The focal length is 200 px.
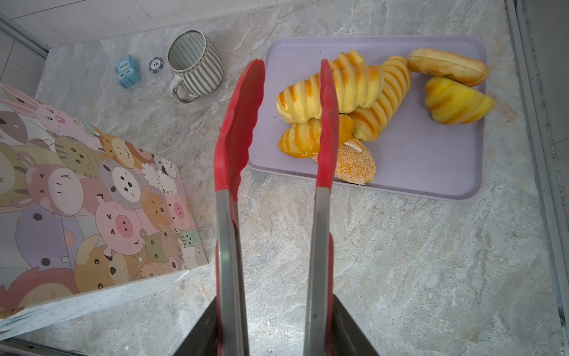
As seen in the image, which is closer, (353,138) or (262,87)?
(262,87)

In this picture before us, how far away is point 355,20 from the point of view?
0.40 meters

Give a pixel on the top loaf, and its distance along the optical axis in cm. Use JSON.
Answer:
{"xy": [354, 86], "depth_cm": 25.1}

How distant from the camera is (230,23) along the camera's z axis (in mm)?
466

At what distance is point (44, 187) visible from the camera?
0.591ft

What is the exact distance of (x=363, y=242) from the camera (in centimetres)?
32.0

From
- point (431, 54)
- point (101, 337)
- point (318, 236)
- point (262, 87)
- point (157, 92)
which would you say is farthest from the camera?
point (157, 92)

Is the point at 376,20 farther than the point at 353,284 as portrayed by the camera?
Yes

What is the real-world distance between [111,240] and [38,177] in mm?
80

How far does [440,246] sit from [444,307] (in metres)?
0.08

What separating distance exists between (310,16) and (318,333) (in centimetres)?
53.3

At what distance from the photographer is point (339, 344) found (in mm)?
70

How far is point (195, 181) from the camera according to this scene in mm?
405

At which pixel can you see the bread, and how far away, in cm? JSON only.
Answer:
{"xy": [381, 107], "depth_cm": 29.0}

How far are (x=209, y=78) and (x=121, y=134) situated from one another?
0.26 m

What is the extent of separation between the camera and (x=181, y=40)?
38.9cm

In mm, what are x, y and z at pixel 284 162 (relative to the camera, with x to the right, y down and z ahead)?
(18, -50, 370)

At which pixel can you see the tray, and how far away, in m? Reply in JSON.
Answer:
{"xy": [431, 172], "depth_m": 0.316}

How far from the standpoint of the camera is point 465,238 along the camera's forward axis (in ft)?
0.96

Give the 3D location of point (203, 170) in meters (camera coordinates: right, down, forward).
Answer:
(-0.144, -0.042, 0.407)
